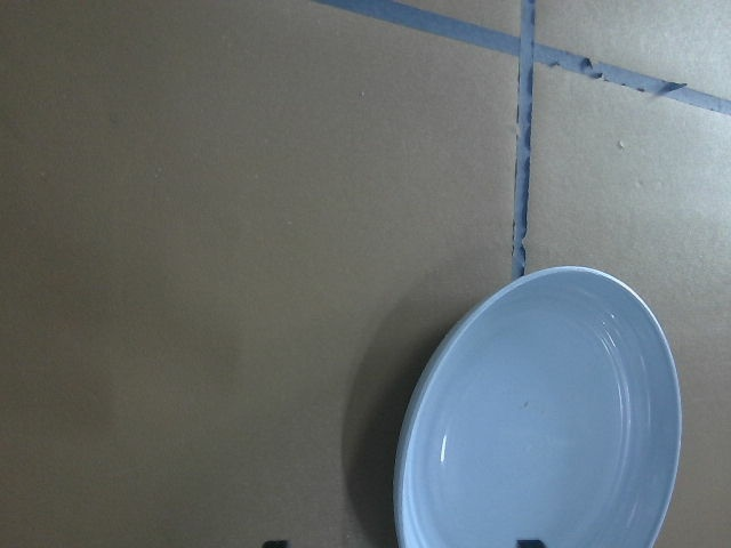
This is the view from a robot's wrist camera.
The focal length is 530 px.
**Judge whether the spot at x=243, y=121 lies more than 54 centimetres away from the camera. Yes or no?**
no

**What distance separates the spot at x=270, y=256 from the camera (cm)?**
The spot at x=270, y=256 sits about 22.3 centimetres away.

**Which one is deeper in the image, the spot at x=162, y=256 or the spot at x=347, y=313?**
I'd go with the spot at x=347, y=313.

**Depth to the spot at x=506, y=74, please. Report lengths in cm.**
Depth: 27.9 centimetres.

